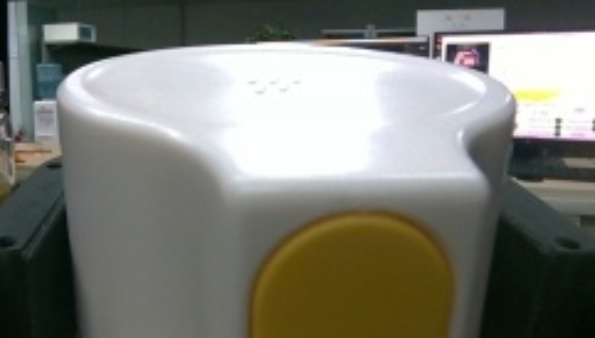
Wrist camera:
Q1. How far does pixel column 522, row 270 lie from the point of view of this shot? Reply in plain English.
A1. The camera is separated from pixel column 522, row 270 by 3.2 in.

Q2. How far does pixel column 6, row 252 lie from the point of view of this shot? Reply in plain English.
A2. The camera is separated from pixel column 6, row 252 by 2.6 in.

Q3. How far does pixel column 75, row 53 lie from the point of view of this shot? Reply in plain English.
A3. The camera is separated from pixel column 75, row 53 by 207.0 in.

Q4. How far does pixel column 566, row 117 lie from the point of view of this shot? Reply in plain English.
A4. The camera is separated from pixel column 566, row 117 by 70.6 in.

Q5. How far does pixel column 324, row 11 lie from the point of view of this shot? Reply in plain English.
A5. The camera is separated from pixel column 324, row 11 by 213.7 in.

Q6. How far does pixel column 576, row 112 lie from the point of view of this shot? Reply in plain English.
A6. The camera is separated from pixel column 576, row 112 by 70.2 in.

